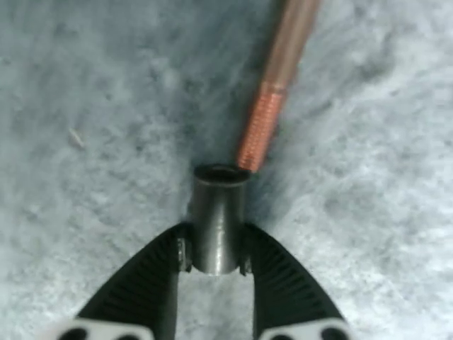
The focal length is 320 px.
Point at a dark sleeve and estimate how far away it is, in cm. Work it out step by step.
Location: (217, 212)
Edge pixels: (208, 273), (223, 164)
Span in the image = sqrt((223 - 208)**2 + (273 - 164)**2) = 110 px
Actual span ~ 3.6 cm
Distance from the camera = focal length * actual span / span in the image = 320 * 3.6 / 110 = 10.5 cm
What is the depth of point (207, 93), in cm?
9.6
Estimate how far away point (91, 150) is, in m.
0.104
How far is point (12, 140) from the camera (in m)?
0.103
